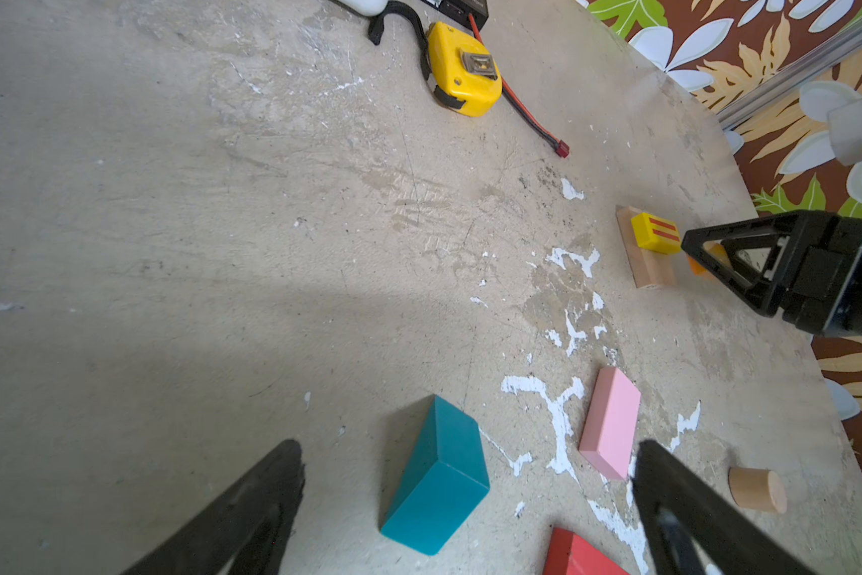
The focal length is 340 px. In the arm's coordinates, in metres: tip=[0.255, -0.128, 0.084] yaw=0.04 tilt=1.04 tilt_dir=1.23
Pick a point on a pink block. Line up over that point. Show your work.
Pink block: pixel (616, 397)
Where the gripper would land: (374, 459)
Error right in the picture ≈ 0.158 m
Error up in the picture ≈ 0.031 m
Picture right, in the arm's axes = (cos(yaw), sin(yaw)) = (cos(0.04), sin(0.04)) = (0.999, 0.040)
Picture up, in the arm's axes = (-sin(yaw), cos(yaw)) = (-0.040, 0.999)
Move = error right * picture right + error up * picture up = 0.158 * (0.999, 0.040) + 0.031 * (-0.040, 0.999) = (0.157, 0.037) m
New position = tip + move = (0.255, -0.128) + (0.157, 0.037) = (0.412, -0.091) m
Length of the move = sqrt(0.157^2 + 0.037^2) = 0.161 m
Lined up before moving (within 0.02 m)? 0.161 >= 0.02, so no
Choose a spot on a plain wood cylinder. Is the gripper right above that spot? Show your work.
Plain wood cylinder: pixel (757, 488)
Where the gripper would land: (374, 459)
Error right in the picture ≈ 0.319 m
Error up in the picture ≈ -0.027 m
Picture right, in the arm's axes = (cos(yaw), sin(yaw)) = (cos(0.04), sin(0.04)) = (0.999, 0.040)
Picture up, in the arm's axes = (-sin(yaw), cos(yaw)) = (-0.040, 0.999)
Move = error right * picture right + error up * picture up = 0.319 * (0.999, 0.040) + (-0.027) * (-0.040, 0.999) = (0.320, -0.014) m
New position = tip + move = (0.255, -0.128) + (0.320, -0.014) = (0.575, -0.142) m
Length of the move = sqrt(0.320^2 + (-0.014)^2) = 0.320 m
Lined up (within 0.02 m)? 0.320 >= 0.02, so no
